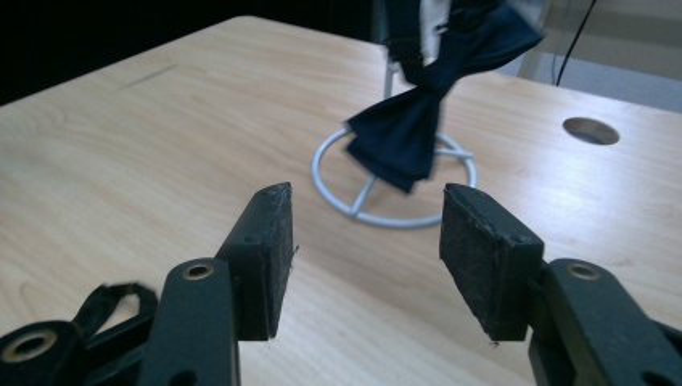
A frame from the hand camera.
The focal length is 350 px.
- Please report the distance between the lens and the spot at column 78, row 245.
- 24.2 cm
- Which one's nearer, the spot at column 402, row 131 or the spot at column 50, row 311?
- the spot at column 402, row 131
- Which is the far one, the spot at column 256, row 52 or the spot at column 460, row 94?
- the spot at column 256, row 52
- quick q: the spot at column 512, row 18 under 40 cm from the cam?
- yes
